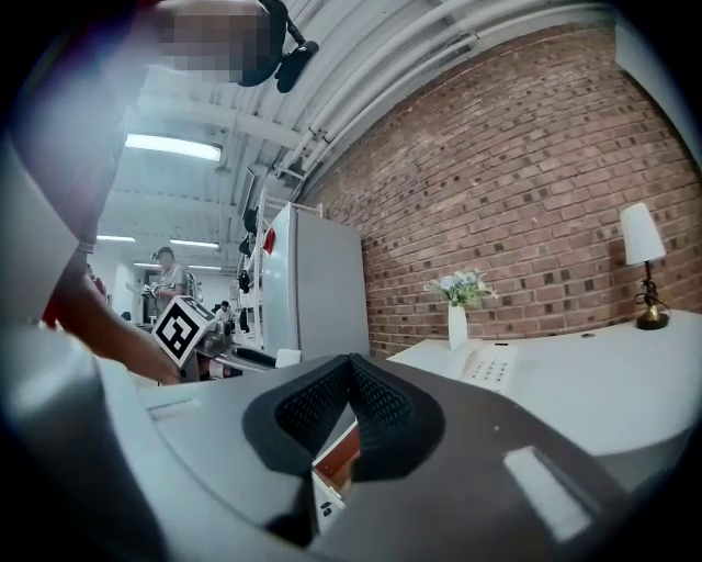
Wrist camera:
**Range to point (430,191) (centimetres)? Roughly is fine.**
84 cm.

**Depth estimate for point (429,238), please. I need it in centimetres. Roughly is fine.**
85 cm.

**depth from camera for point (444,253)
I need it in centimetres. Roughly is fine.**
79 cm.

